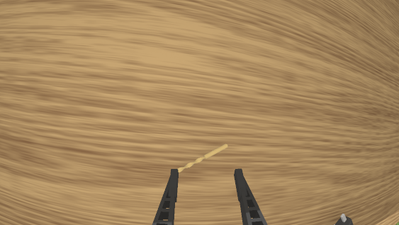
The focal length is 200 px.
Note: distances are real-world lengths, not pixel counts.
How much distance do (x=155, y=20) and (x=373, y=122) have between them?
0.376 meters

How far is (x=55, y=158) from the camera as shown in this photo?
0.164m

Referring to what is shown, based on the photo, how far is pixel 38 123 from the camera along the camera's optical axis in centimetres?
16.1

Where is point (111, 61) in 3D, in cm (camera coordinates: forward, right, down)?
(18.1, -8.5, -4.8)

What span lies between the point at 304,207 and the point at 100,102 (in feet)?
0.890

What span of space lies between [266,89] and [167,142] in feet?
0.397

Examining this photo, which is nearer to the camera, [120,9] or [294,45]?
[120,9]

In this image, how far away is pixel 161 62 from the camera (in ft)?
0.629

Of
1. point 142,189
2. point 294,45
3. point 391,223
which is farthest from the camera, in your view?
point 391,223

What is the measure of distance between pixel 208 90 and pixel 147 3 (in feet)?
0.368

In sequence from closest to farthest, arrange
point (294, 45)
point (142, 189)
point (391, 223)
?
1. point (142, 189)
2. point (294, 45)
3. point (391, 223)

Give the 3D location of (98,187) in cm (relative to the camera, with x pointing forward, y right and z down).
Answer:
(17.3, -9.8, 7.3)

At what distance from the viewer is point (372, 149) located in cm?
26.7

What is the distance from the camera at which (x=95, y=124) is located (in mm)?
175

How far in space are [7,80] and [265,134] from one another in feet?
0.967

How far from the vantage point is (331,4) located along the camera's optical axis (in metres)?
0.257

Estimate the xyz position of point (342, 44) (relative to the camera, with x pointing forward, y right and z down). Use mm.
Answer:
(256, 226, -105)

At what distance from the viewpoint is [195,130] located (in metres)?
0.197

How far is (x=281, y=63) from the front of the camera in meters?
0.224

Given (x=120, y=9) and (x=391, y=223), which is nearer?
(x=120, y=9)

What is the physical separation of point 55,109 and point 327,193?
0.349 meters

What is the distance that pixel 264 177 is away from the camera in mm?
213
